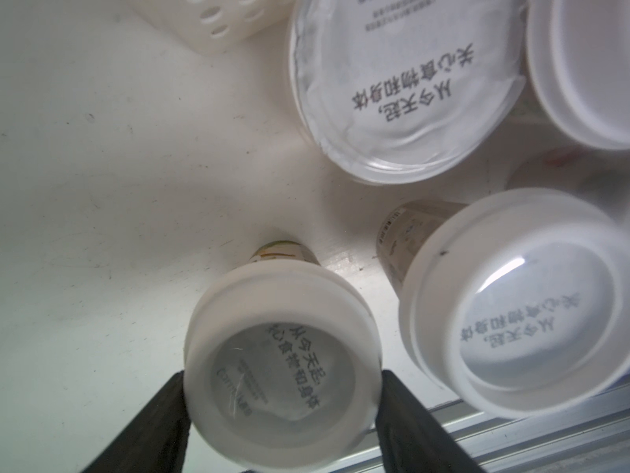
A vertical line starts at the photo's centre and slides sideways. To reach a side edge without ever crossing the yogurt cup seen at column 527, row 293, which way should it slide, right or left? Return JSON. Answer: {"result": "left"}
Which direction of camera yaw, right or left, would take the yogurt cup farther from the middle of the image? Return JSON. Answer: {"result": "left"}
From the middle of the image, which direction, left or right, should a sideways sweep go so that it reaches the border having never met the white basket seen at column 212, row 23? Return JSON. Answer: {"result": "right"}
